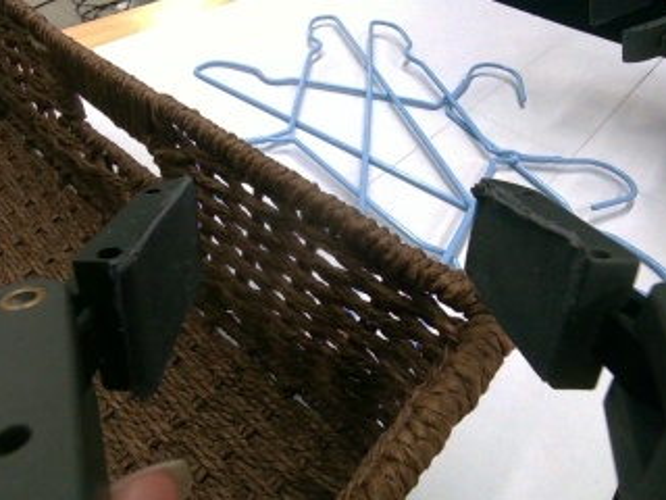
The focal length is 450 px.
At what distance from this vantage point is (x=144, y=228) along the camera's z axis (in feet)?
0.273

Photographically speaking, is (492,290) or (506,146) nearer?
(492,290)

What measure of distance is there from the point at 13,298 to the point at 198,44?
42.1 centimetres

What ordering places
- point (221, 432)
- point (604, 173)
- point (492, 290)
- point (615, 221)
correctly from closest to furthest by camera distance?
point (492, 290) < point (221, 432) < point (615, 221) < point (604, 173)

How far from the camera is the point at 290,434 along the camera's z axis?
0.200 meters

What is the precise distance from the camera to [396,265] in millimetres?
125

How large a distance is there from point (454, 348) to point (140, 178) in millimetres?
170

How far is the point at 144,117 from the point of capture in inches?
7.04

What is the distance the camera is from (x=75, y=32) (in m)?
0.464

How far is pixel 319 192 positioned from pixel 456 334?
0.056m

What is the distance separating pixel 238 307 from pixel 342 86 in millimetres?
266

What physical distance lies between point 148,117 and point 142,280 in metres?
0.123

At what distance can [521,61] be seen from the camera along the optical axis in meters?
0.470

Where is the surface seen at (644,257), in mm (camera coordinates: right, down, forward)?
(199, 5, 301)

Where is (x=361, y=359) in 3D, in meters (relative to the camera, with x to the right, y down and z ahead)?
(0.009, 0.037, 0.156)

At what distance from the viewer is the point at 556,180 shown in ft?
1.142

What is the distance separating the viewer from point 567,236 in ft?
0.266

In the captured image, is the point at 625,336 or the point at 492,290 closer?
the point at 625,336

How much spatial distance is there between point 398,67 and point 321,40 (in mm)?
86

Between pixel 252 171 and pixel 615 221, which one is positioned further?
pixel 615 221

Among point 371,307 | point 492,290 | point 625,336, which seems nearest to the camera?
point 625,336

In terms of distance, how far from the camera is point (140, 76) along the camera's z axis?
384mm

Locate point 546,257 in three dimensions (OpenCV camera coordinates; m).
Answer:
(0.039, 0.001, 0.085)
